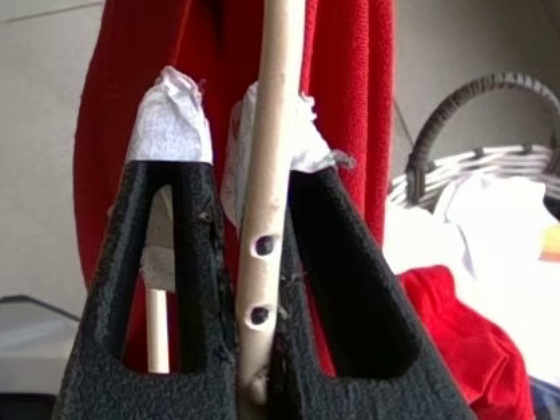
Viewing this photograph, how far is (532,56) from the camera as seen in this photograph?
116.8cm

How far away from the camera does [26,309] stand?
726 millimetres

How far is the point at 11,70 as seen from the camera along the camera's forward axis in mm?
1098

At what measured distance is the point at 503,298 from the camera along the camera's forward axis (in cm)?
66.0

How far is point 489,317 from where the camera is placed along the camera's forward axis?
2.119 feet

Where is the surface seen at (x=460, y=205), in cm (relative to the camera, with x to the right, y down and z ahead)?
(13.7, -0.6, 70.1)

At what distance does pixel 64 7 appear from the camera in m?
1.152

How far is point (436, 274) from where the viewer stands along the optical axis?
0.604 metres

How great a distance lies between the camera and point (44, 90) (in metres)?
1.089

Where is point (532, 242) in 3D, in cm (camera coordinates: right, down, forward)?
(18.6, 2.2, 68.7)

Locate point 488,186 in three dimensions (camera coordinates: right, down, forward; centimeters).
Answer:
(16.1, -2.1, 71.5)

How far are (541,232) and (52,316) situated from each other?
15.53 inches

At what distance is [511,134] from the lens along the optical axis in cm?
111.0
